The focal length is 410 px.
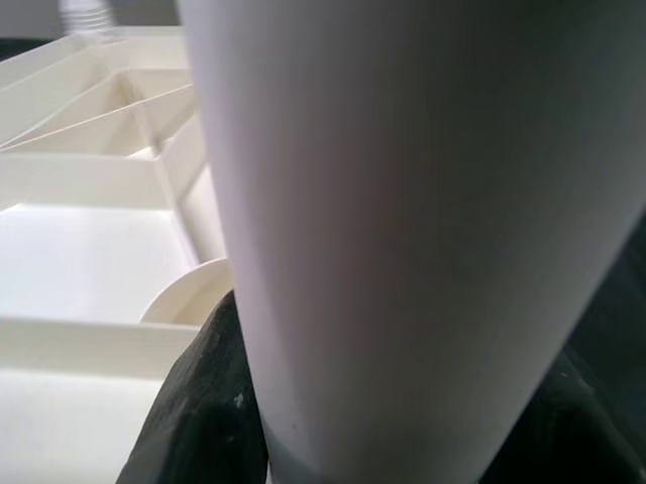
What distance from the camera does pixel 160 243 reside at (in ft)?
0.69

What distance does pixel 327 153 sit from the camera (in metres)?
0.04

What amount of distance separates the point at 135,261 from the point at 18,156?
0.11 m

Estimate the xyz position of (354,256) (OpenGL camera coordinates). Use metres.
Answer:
(0.004, -0.003, -0.050)

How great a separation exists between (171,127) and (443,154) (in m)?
0.29

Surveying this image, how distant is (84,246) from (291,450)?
0.19 m

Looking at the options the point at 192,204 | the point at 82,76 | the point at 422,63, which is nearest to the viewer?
the point at 422,63

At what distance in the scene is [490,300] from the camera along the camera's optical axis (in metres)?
0.05

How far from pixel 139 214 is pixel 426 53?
0.22 metres

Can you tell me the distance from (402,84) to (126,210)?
226mm

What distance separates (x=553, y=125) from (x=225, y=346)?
53 millimetres

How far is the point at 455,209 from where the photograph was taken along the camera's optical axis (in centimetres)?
4.6

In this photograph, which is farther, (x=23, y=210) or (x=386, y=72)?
(x=23, y=210)

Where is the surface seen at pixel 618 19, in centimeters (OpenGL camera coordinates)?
(2.7, 2.0, -3.7)

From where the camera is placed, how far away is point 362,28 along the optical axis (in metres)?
0.04

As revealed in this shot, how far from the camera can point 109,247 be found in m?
0.21

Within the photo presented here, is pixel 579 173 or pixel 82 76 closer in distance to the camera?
pixel 579 173

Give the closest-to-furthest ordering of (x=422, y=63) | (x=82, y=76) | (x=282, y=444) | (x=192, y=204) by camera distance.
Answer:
(x=422, y=63)
(x=282, y=444)
(x=192, y=204)
(x=82, y=76)

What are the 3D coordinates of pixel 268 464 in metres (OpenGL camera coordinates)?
(-0.009, -0.037, -0.065)

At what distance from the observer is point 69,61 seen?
36.9 cm

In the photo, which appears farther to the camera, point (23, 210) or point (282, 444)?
point (23, 210)

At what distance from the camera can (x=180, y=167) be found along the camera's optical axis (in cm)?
25.2

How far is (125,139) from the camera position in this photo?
0.28 metres
